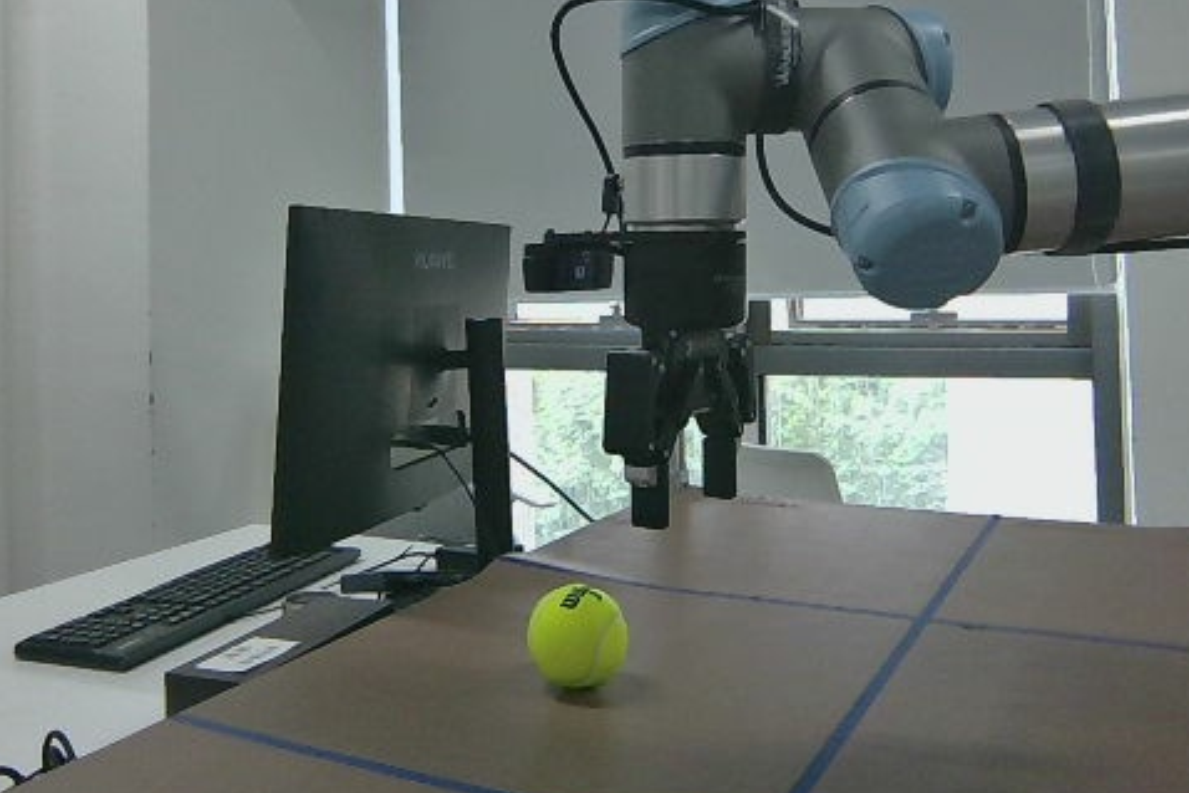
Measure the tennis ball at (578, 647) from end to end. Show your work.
Physical span ~ 6.5 cm
Edges: (578, 585), (578, 687)
Span in the image = 687 - 585 = 102 px
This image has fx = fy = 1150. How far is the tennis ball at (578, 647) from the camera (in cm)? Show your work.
Distance = focal length * physical span / span in the image = 1150 * 6.5 / 102 = 73.3 cm
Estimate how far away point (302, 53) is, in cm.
276.8
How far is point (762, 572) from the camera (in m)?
1.048
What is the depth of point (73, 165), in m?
2.401
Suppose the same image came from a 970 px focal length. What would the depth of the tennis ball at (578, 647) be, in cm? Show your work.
Distance = focal length * physical span / span in the image = 970 * 6.5 / 102 = 61.8 cm
